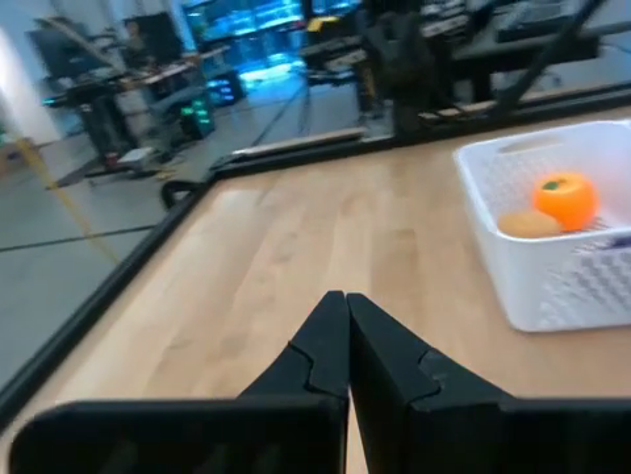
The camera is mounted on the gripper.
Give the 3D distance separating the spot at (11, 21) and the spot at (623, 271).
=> I get 616.9 centimeters.
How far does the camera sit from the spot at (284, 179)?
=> Close to 74.3 centimeters.
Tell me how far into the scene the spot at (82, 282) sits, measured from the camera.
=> Maybe 255.7 centimeters.
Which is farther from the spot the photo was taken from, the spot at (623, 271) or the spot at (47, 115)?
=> The farther one is the spot at (47, 115).
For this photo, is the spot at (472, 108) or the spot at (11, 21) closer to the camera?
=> Should be the spot at (472, 108).
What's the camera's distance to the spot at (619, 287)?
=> 28.3 centimeters from the camera.
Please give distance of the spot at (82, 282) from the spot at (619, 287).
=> Somewhere around 280.4 centimeters.
